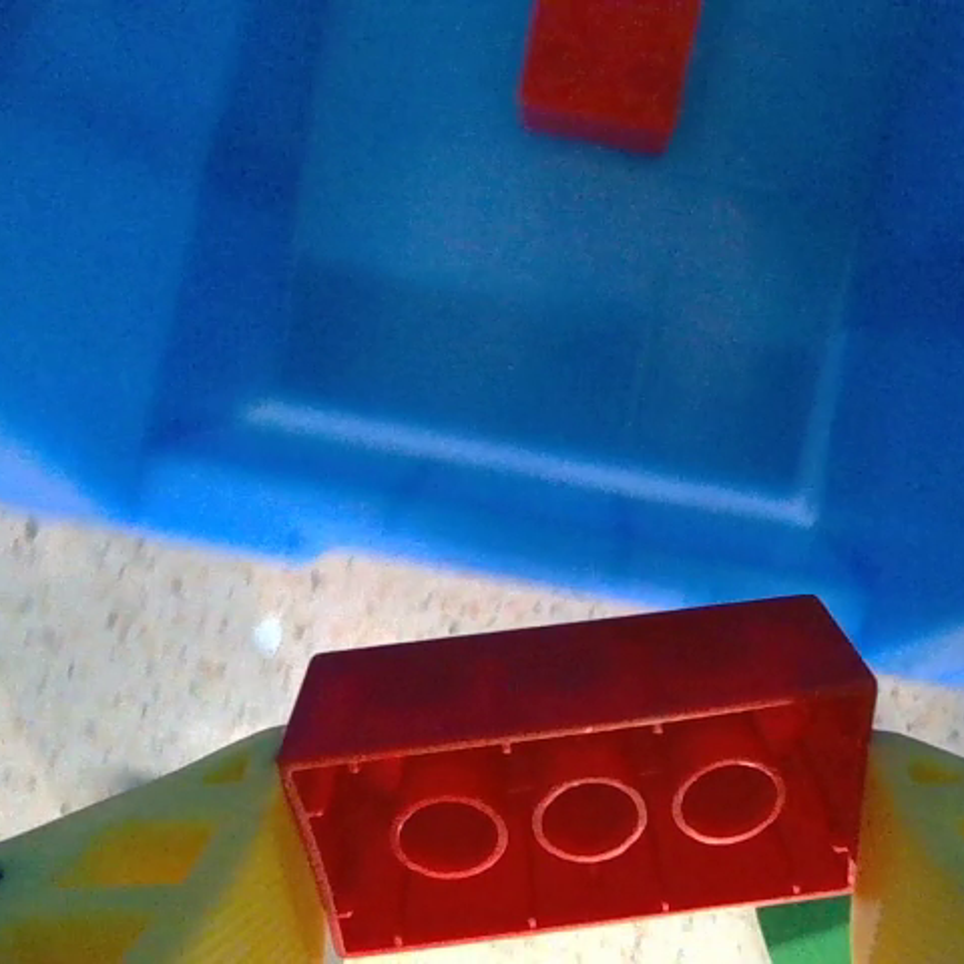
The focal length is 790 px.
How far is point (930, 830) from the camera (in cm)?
6.8
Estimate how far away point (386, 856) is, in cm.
8.5
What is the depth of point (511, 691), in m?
0.085
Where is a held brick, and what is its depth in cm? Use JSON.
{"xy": [583, 774], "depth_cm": 8.3}
